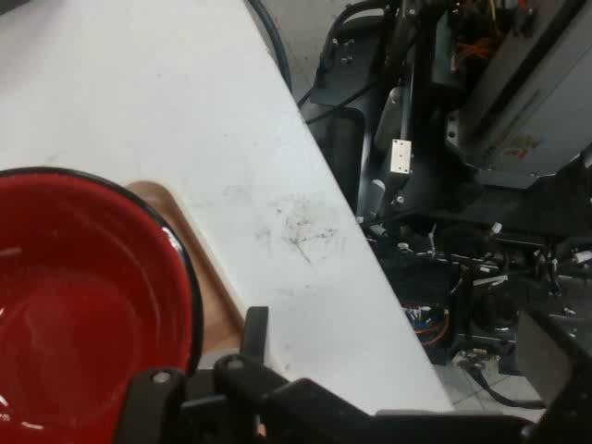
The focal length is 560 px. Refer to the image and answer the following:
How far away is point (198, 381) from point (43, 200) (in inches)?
6.63

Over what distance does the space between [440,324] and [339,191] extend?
1.506ft

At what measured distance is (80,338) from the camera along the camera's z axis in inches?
11.79

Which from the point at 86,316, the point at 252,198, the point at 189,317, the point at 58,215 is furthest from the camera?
the point at 252,198

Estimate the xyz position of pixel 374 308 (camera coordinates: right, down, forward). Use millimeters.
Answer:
(45, 50, 322)

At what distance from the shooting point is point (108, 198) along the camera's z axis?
263 millimetres

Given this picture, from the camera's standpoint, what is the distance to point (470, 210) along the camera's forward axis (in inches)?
25.90

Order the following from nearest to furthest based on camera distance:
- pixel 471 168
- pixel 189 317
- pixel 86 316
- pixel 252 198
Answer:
pixel 189 317, pixel 86 316, pixel 252 198, pixel 471 168

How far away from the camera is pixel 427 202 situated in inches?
25.91

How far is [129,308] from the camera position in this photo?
30.2cm

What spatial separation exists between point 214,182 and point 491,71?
1.190 ft

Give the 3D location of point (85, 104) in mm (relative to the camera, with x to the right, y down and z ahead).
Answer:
(-131, -73, 351)

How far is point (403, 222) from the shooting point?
2.251 ft

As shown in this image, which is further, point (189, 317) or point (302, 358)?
point (302, 358)

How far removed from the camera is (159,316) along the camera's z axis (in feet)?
0.94

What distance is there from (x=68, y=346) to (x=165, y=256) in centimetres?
8.6

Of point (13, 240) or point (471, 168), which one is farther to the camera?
point (471, 168)

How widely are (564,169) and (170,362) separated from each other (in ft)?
1.87

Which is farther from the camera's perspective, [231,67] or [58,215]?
[231,67]

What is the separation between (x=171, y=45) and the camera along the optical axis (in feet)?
1.20

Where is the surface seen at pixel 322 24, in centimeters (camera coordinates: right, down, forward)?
(4.6, -35.0, 99.8)

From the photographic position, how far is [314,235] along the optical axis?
333 millimetres

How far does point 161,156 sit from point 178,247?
10.1 centimetres
